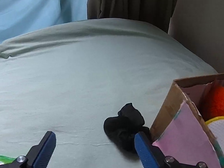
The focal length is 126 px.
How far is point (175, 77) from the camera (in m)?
0.26
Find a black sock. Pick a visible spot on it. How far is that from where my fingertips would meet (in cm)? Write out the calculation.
Where the fingertips would meet: at (95, 134), depth ≈ 12.9 cm
Black sock: at (124, 129), depth ≈ 15.8 cm
Forward = object depth - fingertip depth = 15.8 - 12.9 = 2.9 cm
Right of the fingertips ≈ 3.9 cm
Down from the fingertips ≈ 0.2 cm
Distance = √(forward² + right² + down²) = √(2.9² + 3.9² + 0.2²) = 4.9 cm
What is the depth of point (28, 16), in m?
0.58
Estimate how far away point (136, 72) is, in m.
0.27
